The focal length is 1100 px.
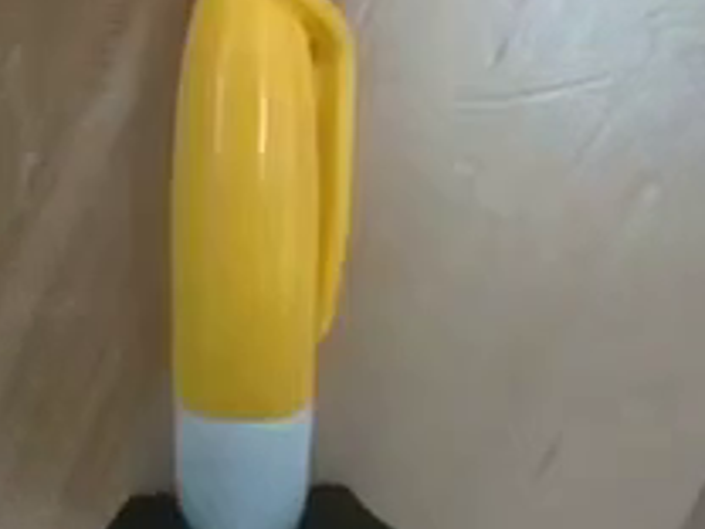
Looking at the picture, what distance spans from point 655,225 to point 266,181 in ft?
0.112

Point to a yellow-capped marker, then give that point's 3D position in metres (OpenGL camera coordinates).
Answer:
(252, 364), at (-0.008, -0.008, -0.085)

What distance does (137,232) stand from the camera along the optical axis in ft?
0.287

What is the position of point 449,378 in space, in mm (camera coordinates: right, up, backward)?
(8, -10, -96)

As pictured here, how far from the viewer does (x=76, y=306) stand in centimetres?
8.8

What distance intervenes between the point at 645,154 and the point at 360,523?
0.038 m

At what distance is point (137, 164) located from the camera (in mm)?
86

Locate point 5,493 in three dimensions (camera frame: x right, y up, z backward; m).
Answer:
(-0.030, -0.020, -0.091)

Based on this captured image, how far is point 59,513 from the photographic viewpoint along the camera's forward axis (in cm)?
9.3

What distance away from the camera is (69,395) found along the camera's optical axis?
3.53 inches

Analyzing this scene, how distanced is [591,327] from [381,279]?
18 mm

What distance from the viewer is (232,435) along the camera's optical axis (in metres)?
0.088

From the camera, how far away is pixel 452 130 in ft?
0.298

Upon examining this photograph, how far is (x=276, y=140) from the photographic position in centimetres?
8.1

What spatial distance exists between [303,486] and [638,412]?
0.096 feet
